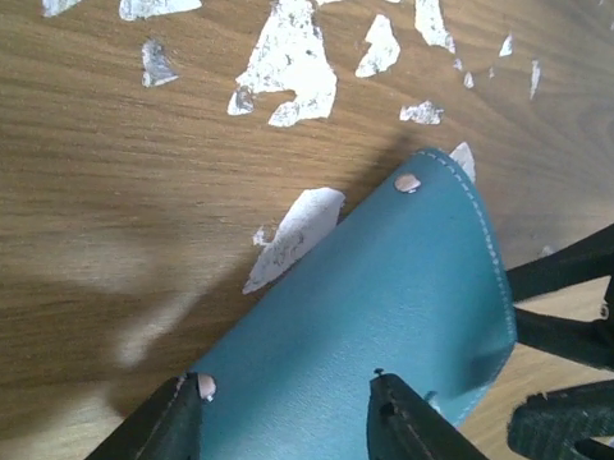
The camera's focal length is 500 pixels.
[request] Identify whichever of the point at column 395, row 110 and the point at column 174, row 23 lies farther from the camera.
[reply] The point at column 395, row 110.
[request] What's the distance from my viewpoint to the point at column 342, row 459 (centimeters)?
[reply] Approximately 11.3 centimetres.
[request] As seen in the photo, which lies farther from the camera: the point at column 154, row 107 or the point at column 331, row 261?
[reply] The point at column 331, row 261.
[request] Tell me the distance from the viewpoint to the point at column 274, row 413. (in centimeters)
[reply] Approximately 10.3 centimetres.
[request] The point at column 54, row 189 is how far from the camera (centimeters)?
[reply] Approximately 8.7 centimetres.
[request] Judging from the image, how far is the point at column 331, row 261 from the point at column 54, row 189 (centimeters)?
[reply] Approximately 6.3 centimetres.
